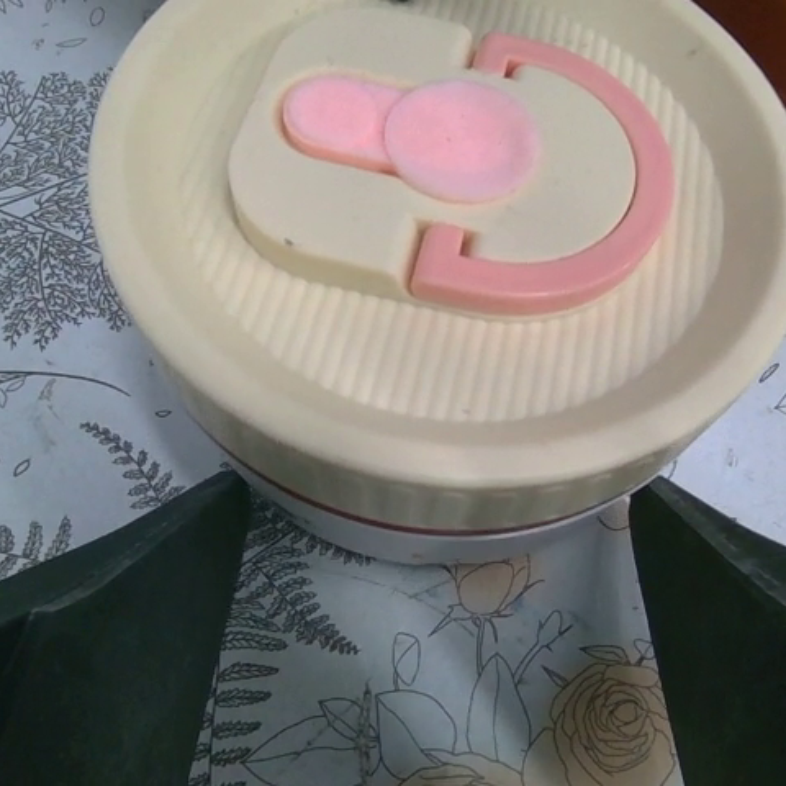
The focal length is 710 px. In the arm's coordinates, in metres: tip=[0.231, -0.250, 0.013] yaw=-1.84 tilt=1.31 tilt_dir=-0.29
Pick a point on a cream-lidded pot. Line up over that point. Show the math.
Cream-lidded pot: pixel (451, 203)
Spot straight below the gripper: (441, 489)
Error right in the picture: about -0.004 m
Error up in the picture: about 0.025 m
Picture right, in the arm's axes = (cos(yaw), sin(yaw)) = (cos(-1.84), sin(-1.84)) = (-0.266, -0.964)
Picture up, in the arm's axes = (-sin(yaw), cos(yaw)) = (0.964, -0.266)
Move = error right * picture right + error up * picture up = -0.004 * (-0.266, -0.964) + 0.025 * (0.964, -0.266) = (0.025, -0.003) m
New position = tip + move = (0.231, -0.250) + (0.025, -0.003) = (0.256, -0.253) m
Length of the move = sqrt(0.025^2 + (-0.003)^2) = 0.025 m
Lined up to begin with (within 0.02 m)? 0.025 >= 0.02, so no
